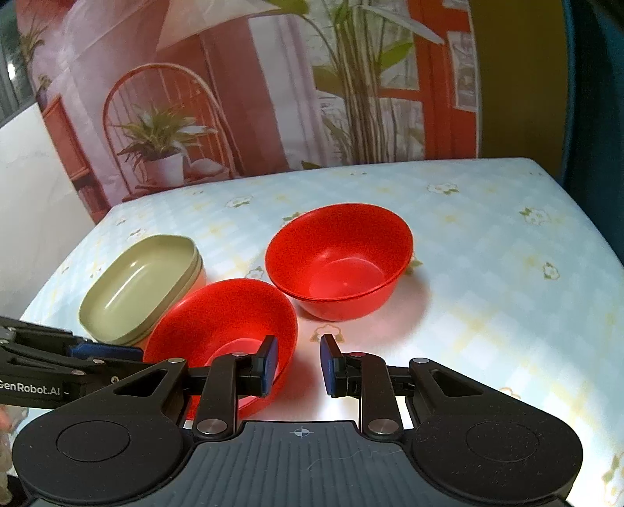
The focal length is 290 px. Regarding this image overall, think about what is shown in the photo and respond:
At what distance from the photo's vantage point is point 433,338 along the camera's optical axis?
20.0cm

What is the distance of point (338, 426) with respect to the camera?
5.8cm

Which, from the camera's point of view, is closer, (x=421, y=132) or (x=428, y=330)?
(x=428, y=330)

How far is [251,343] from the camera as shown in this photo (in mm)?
210

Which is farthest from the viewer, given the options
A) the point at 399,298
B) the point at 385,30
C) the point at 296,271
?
the point at 385,30

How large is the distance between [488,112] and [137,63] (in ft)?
2.453

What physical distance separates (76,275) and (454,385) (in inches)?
22.98

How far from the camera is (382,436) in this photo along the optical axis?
0.053m

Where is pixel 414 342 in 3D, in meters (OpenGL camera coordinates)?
(0.088, -0.053, -0.203)

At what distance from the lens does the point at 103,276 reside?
0.306m

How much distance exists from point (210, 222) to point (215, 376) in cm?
38.2

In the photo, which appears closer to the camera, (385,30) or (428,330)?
(428,330)

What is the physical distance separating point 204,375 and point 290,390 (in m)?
0.128

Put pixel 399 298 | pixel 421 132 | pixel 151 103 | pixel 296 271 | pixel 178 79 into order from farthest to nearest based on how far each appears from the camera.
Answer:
1. pixel 151 103
2. pixel 178 79
3. pixel 421 132
4. pixel 296 271
5. pixel 399 298

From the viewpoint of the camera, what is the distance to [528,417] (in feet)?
0.154

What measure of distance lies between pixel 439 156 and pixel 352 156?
17.4cm

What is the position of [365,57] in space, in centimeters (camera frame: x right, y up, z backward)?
(11.4, 36.7, -38.9)

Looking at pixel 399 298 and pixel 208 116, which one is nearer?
pixel 399 298

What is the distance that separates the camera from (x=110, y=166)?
72.0 centimetres

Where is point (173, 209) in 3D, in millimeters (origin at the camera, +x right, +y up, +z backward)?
(-238, 119, -513)

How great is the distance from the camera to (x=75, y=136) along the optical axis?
0.653 metres

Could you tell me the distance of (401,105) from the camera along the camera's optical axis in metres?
0.432

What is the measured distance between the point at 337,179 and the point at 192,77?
39.3 cm
